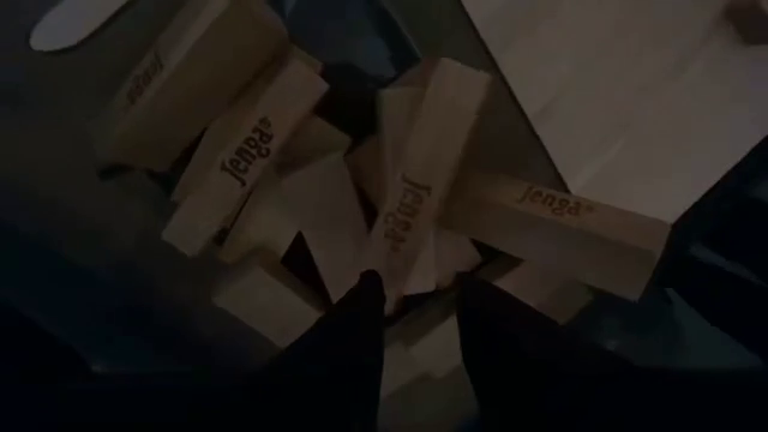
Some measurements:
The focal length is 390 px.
in-hand camera vertical offset from the tool axis to the tan wooden block at x=297, y=89: Up 5.2 cm
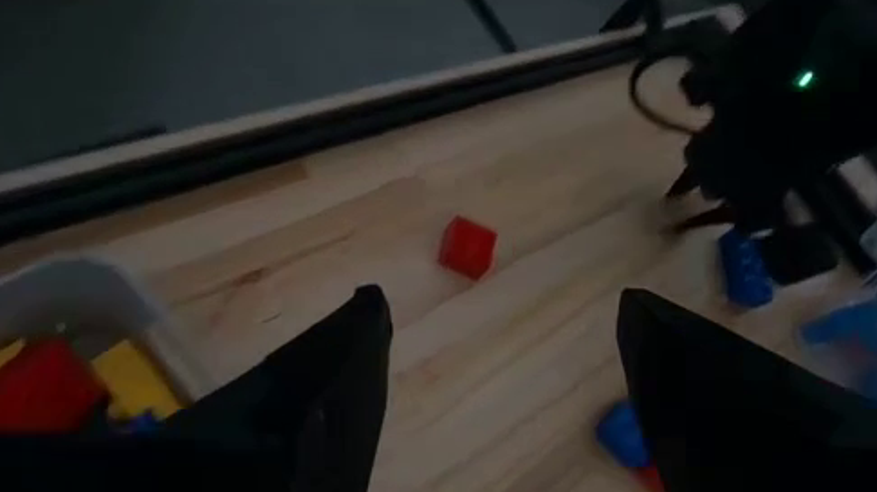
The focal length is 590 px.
in-hand camera vertical offset from the tool axis to the small blue block at x=618, y=431: Down 20.2 cm
